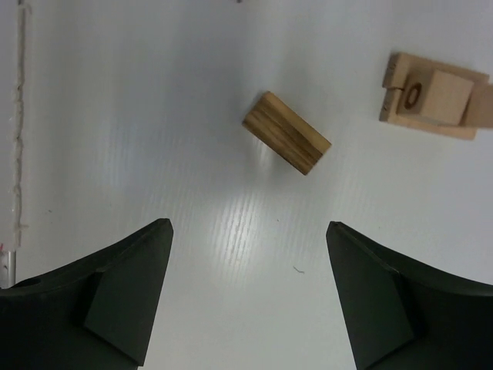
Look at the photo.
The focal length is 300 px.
Q1. What's the physical length of the striped brown block at (271, 121), in inches?
A1. 2.3 inches

Q2. How wide does the striped brown block at (271, 121) measure, in inches?
A2. 1.1 inches

Q3. Depth reading at the striped brown block at (271, 121), in inches?
A3. 8.2 inches

